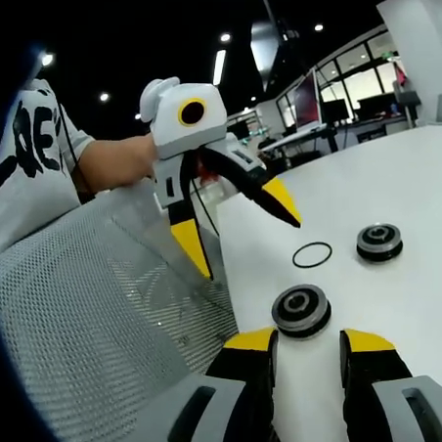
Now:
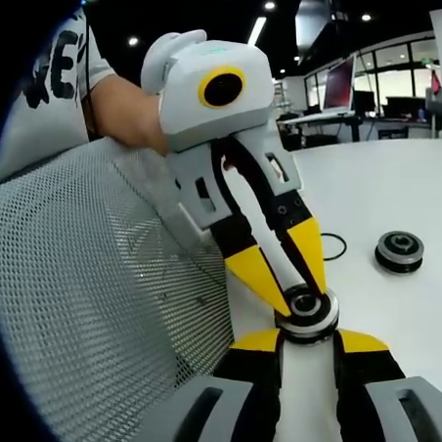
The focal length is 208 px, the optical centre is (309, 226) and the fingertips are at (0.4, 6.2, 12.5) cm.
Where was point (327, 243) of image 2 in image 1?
[314, 252]
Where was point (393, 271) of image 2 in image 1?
[375, 261]
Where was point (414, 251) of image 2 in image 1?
[391, 238]
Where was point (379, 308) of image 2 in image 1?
[367, 297]
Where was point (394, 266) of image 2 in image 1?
[376, 256]
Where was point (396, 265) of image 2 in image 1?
[377, 254]
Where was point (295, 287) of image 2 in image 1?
[288, 290]
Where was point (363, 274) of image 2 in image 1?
[348, 269]
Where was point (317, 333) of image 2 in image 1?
[309, 326]
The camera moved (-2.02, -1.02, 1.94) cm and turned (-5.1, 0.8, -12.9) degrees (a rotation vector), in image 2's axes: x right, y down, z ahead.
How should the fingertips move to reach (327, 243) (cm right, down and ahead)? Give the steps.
Match in image 1: (314, 252)
Lens distortion: small
Corrected for the turn = (314, 252) rotated by (5.1, -0.8, 12.9) degrees = (307, 234)
Disparity in x = 307 - 327 = -20 px
Pixels from centre = 307 - 309 = -2 px
Depth = (focal length * move right - pixels from centre * move ahead) / disparity = (208 * (-2.02) - (-2) * 1.94) / (-20) = (-420.16 - (-3.88)) / (-20) = -416.28 / (-20) = 20.8 cm
Right of the camera = (x - centre x) * depth / focal length = (327 - 309) * 20.8 / 208 = 1.8 cm
Down from the camera = (y - centre y) * depth / focal length = (243 - 226) * 20.8 / 208 = 1.7 cm
From the fingertips = (right, down, depth) - fingertips = (1.8, 1.7, 20.8) - (0.4, 6.2, 12.5) = (1.4, -4.5, 8.3) cm
Would the fingertips close on that exact spot? no
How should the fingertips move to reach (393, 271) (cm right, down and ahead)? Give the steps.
Match in image 1: (375, 261)
Lens distortion: too large to triangulate
Depth by eye ~ 15.8 cm
Right of the camera ~ 6.9 cm
Down from the camera ~ 3.6 cm
From the fingertips = (right, down, depth) - fingertips = (6.9, 3.6, 15.8) - (0.4, 6.2, 12.5) = (6.5, -2.6, 3.3) cm
Would the fingertips close on that exact spot? no
